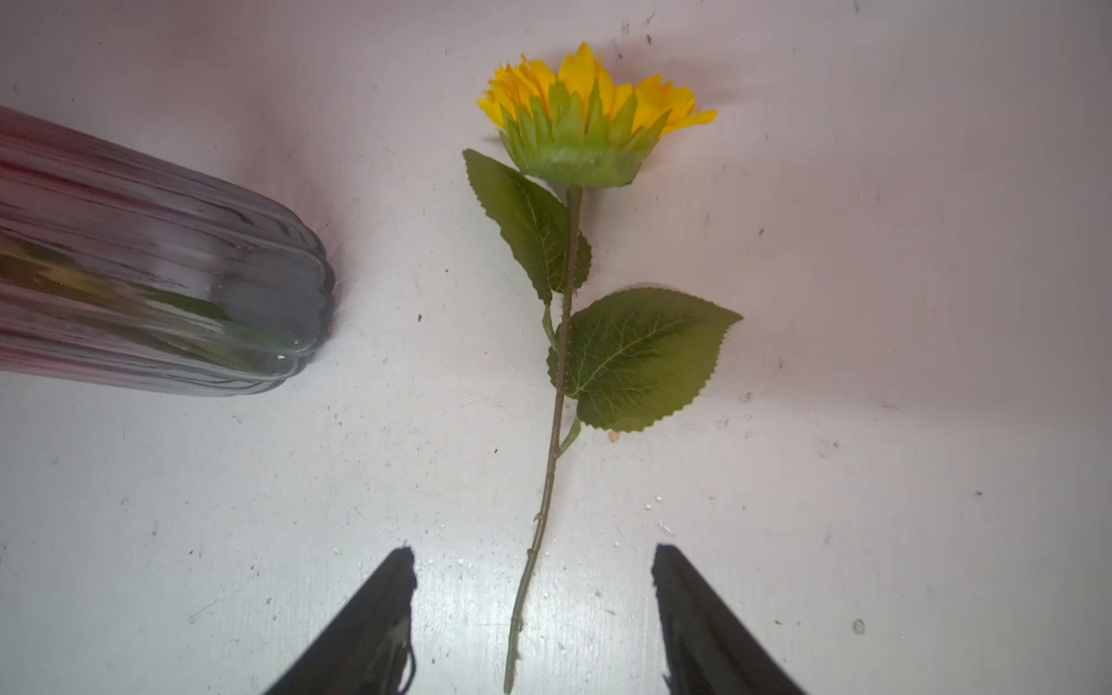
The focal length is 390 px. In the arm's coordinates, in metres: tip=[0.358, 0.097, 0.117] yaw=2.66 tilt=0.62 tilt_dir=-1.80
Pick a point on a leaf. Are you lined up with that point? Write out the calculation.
Leaf: pixel (646, 336)
Where the gripper would land if it went straight down: (575, 483)
Offset right in the image ≈ 0.035 m
Offset up in the image ≈ 0.067 m
Image right, in the arm's axes = (cos(yaw), sin(yaw)) = (cos(2.66), sin(2.66)) = (-0.886, 0.463)
Image up, in the arm's axes = (-sin(yaw), cos(yaw)) = (-0.463, -0.886)
Move = offset right × image right + offset up × image up = 0.035 × (-0.886, 0.463) + 0.067 × (-0.463, -0.886) = (-0.062, -0.043) m
New position = tip + move = (0.358, 0.097) + (-0.062, -0.043) = (0.296, 0.054) m
Distance to move = √((-0.062)² + (-0.043)²) = 0.075 m
Lined up (within 0.02 m)? 0.075 ≥ 0.02, so no
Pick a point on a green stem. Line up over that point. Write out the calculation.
Green stem: pixel (562, 377)
Where the gripper would land if it went straight down: (575, 483)
Offset right in the image ≈ -0.005 m
Offset up in the image ≈ 0.049 m
Image right, in the arm's axes = (cos(yaw), sin(yaw)) = (cos(2.66), sin(2.66)) = (-0.886, 0.463)
Image up, in the arm's axes = (-sin(yaw), cos(yaw)) = (-0.463, -0.886)
Move = offset right × image right + offset up × image up = -0.005 × (-0.886, 0.463) + 0.049 × (-0.463, -0.886) = (-0.018, -0.046) m
New position = tip + move = (0.358, 0.097) + (-0.018, -0.046) = (0.340, 0.051) m
Distance to move = √((-0.018)² + (-0.046)²) = 0.049 m
Lined up before the move (within 0.02 m)? 0.049 ≥ 0.02, so no
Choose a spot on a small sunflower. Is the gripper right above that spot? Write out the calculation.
Small sunflower: pixel (584, 126)
Where the gripper would land if it went straight down: (575, 483)
Offset right in the image ≈ 0.010 m
Offset up in the image ≈ 0.136 m
Image right, in the arm's axes = (cos(yaw), sin(yaw)) = (cos(2.66), sin(2.66)) = (-0.886, 0.463)
Image up, in the arm's axes = (-sin(yaw), cos(yaw)) = (-0.463, -0.886)
Move = offset right × image right + offset up × image up = 0.010 × (-0.886, 0.463) + 0.136 × (-0.463, -0.886) = (-0.072, -0.116) m
New position = tip + move = (0.358, 0.097) + (-0.072, -0.116) = (0.286, -0.019) m
Distance to move = √((-0.072)² + (-0.116)²) = 0.137 m
Lined up (within 0.02 m)? 0.137 ≥ 0.02, so no
